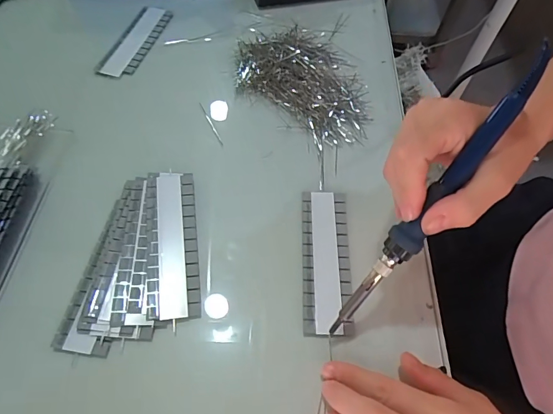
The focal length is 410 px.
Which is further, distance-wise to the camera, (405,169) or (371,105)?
(371,105)

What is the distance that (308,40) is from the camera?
0.475 m

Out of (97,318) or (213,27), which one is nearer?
(97,318)

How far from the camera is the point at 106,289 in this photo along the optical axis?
11.80 inches

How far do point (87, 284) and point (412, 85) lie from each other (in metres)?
0.895

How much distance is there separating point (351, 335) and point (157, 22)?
1.360ft

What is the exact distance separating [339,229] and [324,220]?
15 millimetres

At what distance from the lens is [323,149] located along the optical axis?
0.397m

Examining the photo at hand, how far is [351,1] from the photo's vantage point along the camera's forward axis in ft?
1.768

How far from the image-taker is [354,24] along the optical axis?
51.3 cm

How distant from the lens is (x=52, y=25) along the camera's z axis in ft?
1.553

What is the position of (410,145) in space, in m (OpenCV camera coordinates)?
(0.079, -0.036, 0.239)

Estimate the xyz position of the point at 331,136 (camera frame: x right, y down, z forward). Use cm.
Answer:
(5.5, -7.1, 40.4)

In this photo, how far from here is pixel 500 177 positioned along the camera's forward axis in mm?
249

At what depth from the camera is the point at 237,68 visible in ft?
1.470

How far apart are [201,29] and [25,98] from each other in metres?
0.206

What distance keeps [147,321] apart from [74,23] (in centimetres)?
38.5

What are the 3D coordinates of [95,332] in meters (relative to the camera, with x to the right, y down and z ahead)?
(-0.127, 0.088, 0.286)

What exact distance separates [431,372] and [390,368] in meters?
0.028

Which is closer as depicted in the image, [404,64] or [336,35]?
[336,35]

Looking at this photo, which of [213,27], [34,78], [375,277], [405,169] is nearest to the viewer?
[405,169]

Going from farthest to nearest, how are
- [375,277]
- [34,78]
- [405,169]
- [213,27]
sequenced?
[213,27] > [34,78] > [375,277] > [405,169]

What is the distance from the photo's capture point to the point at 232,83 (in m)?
0.432
